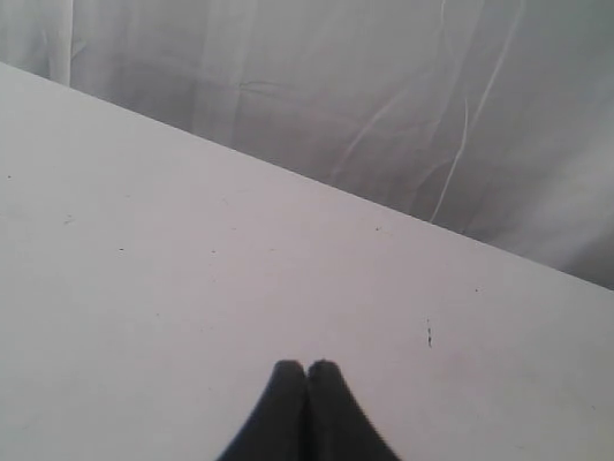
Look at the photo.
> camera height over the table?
It's 27.1 centimeters up.
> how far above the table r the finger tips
I'd estimate 18.8 centimeters.
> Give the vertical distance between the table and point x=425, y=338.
It's 0.0 centimeters up.
